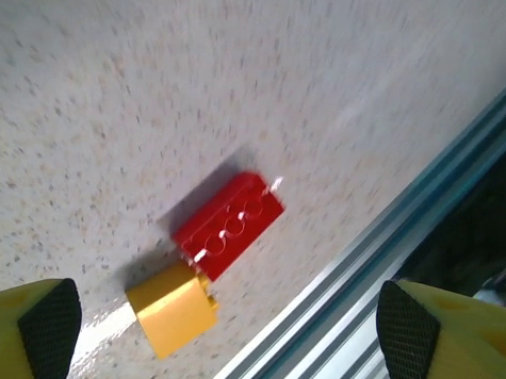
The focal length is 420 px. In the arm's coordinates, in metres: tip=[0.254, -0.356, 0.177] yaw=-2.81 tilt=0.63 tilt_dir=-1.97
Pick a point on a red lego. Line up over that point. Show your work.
Red lego: pixel (228, 226)
Going straight down, the gripper lands at: (109, 204)
Gap right in the picture ≈ 0.065 m
Gap up in the picture ≈ -0.014 m
Picture right, in the arm's axes = (cos(yaw), sin(yaw)) = (cos(-2.81), sin(-2.81)) = (-0.946, -0.326)
Picture up, in the arm's axes = (-sin(yaw), cos(yaw)) = (0.326, -0.946)
Move = gap right × picture right + gap up × picture up = 0.065 × (-0.946, -0.326) + (-0.014) × (0.326, -0.946) = (-0.066, -0.008) m
New position = tip + move = (0.254, -0.356) + (-0.066, -0.008) = (0.188, -0.364) m
Length of the move = √((-0.066)² + (-0.008)²) = 0.066 m
Lined up before the move (within 0.02 m)? 0.066 ≥ 0.02, so no
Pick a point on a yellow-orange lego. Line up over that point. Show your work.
Yellow-orange lego: pixel (172, 308)
Going straight down, the gripper lands at: (109, 204)
Gap right in the picture ≈ 0.027 m
Gap up in the picture ≈ -0.054 m
Picture right, in the arm's axes = (cos(yaw), sin(yaw)) = (cos(-2.81), sin(-2.81)) = (-0.946, -0.326)
Picture up, in the arm's axes = (-sin(yaw), cos(yaw)) = (0.326, -0.946)
Move = gap right × picture right + gap up × picture up = 0.027 × (-0.946, -0.326) + (-0.054) × (0.326, -0.946) = (-0.043, 0.042) m
New position = tip + move = (0.254, -0.356) + (-0.043, 0.042) = (0.211, -0.314) m
Length of the move = √((-0.043)² + 0.042²) = 0.060 m
Lined up before the move (within 0.02 m)? 0.060 ≥ 0.02, so no
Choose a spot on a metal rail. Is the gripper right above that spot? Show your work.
Metal rail: pixel (344, 323)
Going straight down, the gripper lands at: (109, 204)
Gap right in the picture ≈ 0.172 m
Gap up in the picture ≈ -0.102 m
Picture right, in the arm's axes = (cos(yaw), sin(yaw)) = (cos(-2.81), sin(-2.81)) = (-0.946, -0.326)
Picture up, in the arm's axes = (-sin(yaw), cos(yaw)) = (0.326, -0.946)
Move = gap right × picture right + gap up × picture up = 0.172 × (-0.946, -0.326) + (-0.102) × (0.326, -0.946) = (-0.196, 0.040) m
New position = tip + move = (0.254, -0.356) + (-0.196, 0.040) = (0.058, -0.316) m
Length of the move = √((-0.196)² + 0.040²) = 0.200 m
Lined up (within 0.02 m)? 0.200 ≥ 0.02, so no
